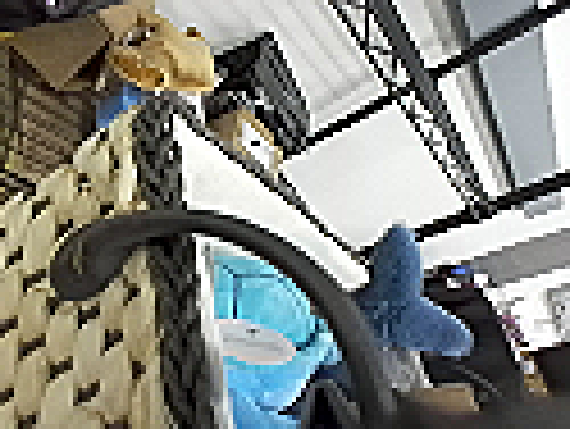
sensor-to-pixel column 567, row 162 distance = 47 in
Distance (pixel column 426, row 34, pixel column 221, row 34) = 15 in
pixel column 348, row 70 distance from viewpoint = 34 in
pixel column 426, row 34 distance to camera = 32 in
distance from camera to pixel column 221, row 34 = 29 in
